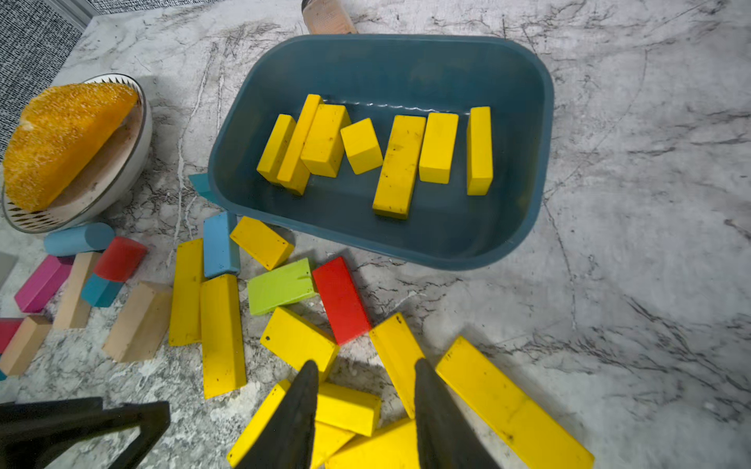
Input: How wide is the red block at (337, 290) where the fingers would close on it? A rough figure will do.
Output: Looks like 3 cm.
Input: Tell me how wide the lime-green block at (282, 287) is. A rough figure will do.
Output: It measures about 3 cm.
Input: Estimate the physical length of the red block at (337, 290) from the picture. A rough figure will do.
Output: I'd guess 6 cm.
Input: Compute the norm of the vector from the blue bin at (387, 75) to the lime-green block at (282, 287). A rough figure will do.
Output: The distance is about 20 cm.
